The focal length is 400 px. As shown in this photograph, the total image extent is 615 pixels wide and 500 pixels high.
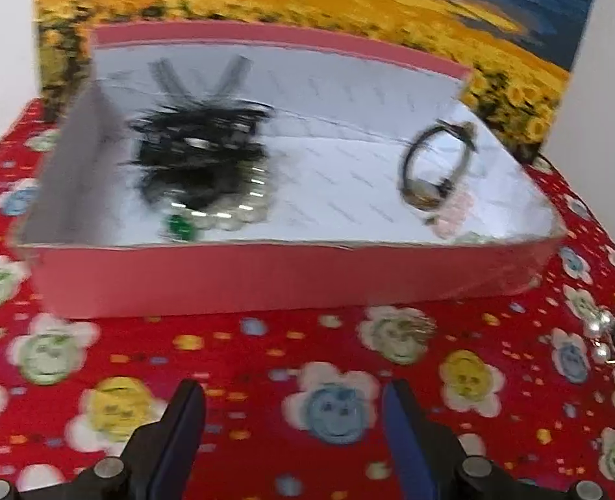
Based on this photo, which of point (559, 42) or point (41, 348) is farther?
point (559, 42)

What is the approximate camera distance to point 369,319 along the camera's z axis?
0.19m

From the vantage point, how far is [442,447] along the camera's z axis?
3.15 inches

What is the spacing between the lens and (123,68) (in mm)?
226

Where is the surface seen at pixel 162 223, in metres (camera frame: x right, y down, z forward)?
(-0.079, -0.016, 0.207)

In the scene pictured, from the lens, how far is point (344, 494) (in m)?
0.13

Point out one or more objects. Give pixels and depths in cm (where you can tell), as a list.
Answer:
- watch (433,164): 31.8 cm
- pearl bracelet (238,210)
- small pearl earring (599,333)
- black hair clip (199,145): 19.7 cm
- pink box (284,281): 16.5 cm

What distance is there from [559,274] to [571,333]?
57 millimetres

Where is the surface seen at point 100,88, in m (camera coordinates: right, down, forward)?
(-0.139, -0.115, 0.232)

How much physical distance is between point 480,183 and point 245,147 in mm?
178

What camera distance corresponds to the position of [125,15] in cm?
23.9

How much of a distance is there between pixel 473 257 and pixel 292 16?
222 mm

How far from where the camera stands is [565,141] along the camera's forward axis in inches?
17.33

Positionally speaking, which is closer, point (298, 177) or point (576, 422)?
point (576, 422)

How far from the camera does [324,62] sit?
0.850ft

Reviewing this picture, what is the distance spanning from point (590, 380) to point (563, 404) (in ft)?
0.12

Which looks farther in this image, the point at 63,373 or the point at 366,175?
the point at 366,175

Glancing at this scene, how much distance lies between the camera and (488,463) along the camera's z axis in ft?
0.23
